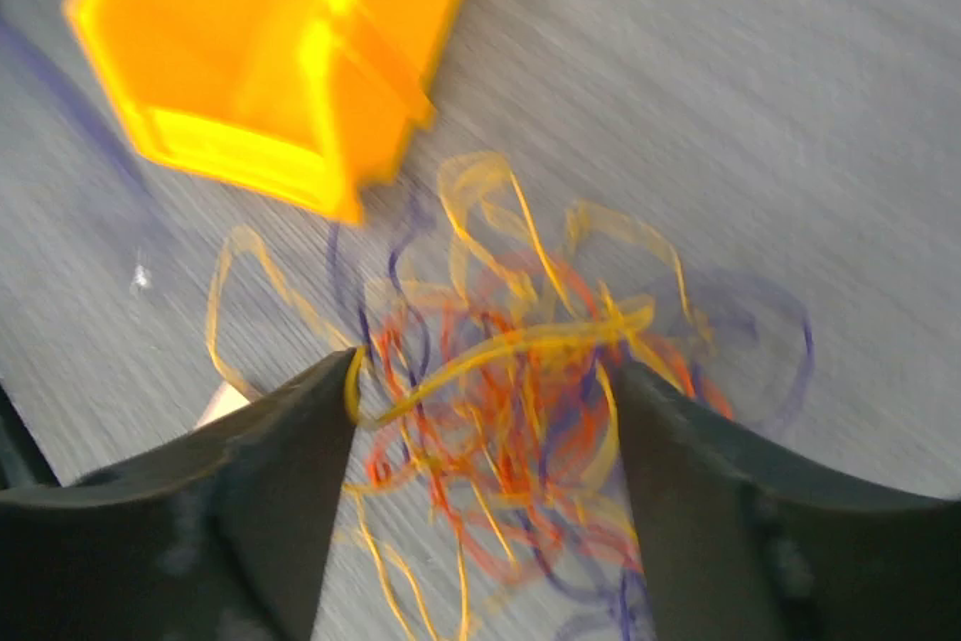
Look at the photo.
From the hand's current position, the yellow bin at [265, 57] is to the left.
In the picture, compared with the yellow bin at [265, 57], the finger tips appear lower.
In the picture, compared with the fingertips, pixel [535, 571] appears lower.
